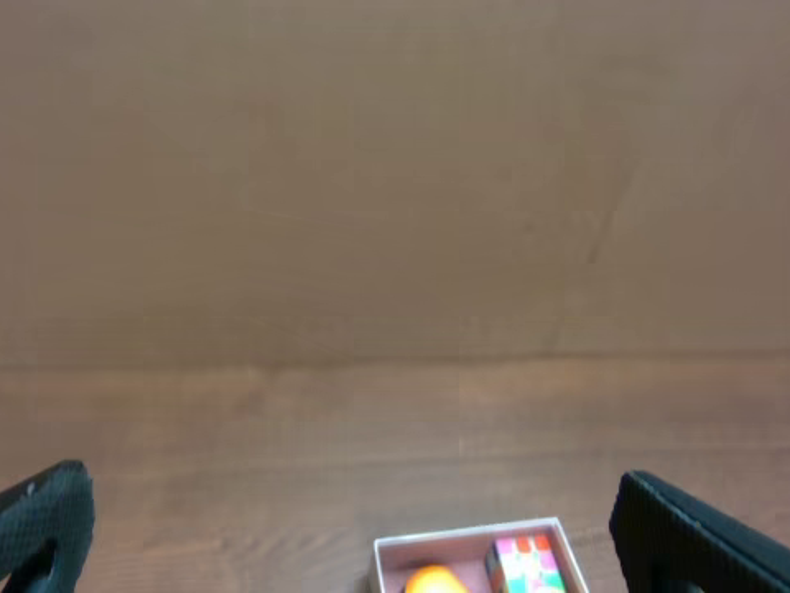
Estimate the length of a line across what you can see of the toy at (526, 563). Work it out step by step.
True size ≈ 7.0 cm
Endpoints: (486, 563), (555, 563)
Apparent size = 555 - 486 = 69 px
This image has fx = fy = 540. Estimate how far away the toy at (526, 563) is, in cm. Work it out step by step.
Distance from the camera = focal length * true size / apparent size = 540 * 7.0 / 69 = 54.8 cm
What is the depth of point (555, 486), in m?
0.668
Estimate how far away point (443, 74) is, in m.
0.503
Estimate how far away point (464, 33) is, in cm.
47.8
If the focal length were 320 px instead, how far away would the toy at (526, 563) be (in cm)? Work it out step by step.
Distance from the camera = focal length * true size / apparent size = 320 * 7.0 / 69 = 32.5 cm
